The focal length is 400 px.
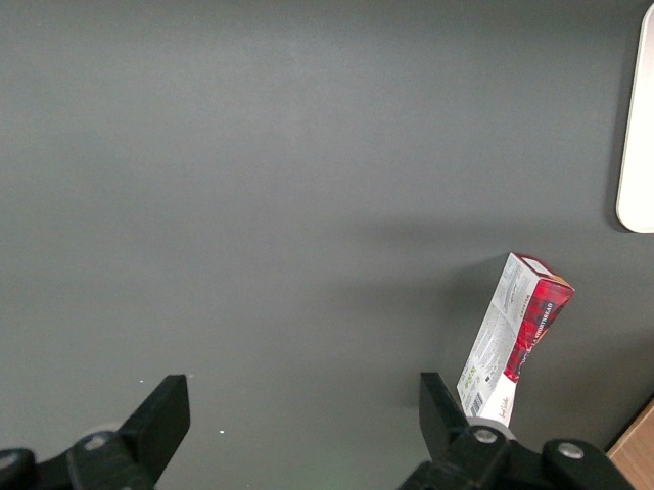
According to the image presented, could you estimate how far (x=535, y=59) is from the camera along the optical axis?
1.485ft

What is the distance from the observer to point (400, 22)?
17.87 inches

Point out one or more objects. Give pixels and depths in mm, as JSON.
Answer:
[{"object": "red cookie box", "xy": [514, 339], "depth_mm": 450}]

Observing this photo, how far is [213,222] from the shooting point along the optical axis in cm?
53.9

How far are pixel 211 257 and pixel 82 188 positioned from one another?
0.20m

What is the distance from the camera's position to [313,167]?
507 mm

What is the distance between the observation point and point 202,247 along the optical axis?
550 millimetres

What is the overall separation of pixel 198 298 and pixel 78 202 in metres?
0.21

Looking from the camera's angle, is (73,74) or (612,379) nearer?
(73,74)

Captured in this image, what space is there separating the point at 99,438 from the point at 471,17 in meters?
0.52

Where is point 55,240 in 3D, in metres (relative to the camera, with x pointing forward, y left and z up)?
(0.565, 0.394, 0.014)

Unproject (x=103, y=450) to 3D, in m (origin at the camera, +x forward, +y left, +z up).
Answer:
(0.100, 0.057, -0.051)

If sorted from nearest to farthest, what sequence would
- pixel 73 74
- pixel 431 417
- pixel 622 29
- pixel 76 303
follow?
pixel 431 417 < pixel 622 29 < pixel 73 74 < pixel 76 303

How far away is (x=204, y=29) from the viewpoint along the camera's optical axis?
473 millimetres

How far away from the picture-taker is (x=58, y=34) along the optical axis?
48.8 cm

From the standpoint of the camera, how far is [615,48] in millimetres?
443

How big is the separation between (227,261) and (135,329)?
0.19 metres

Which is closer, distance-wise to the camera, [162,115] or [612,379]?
[162,115]
